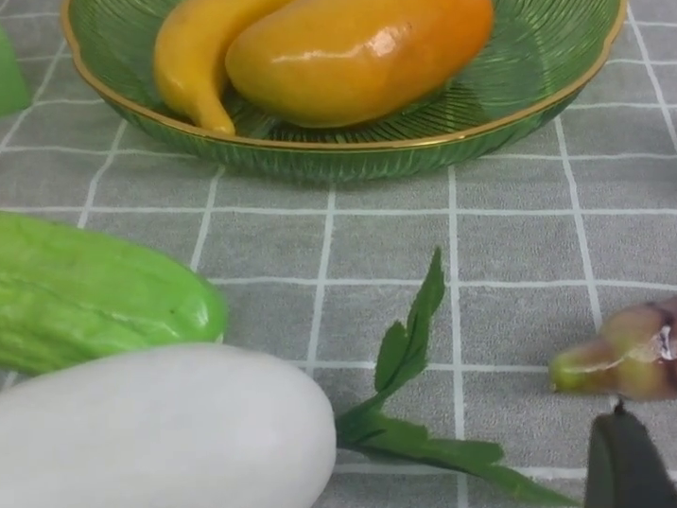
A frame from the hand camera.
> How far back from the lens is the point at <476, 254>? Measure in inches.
12.6in
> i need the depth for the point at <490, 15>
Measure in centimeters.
38.7cm
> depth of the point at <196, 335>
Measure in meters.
0.255m
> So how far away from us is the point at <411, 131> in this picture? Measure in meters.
0.382m
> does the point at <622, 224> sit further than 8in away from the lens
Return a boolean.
True
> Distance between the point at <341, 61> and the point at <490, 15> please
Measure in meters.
0.081m
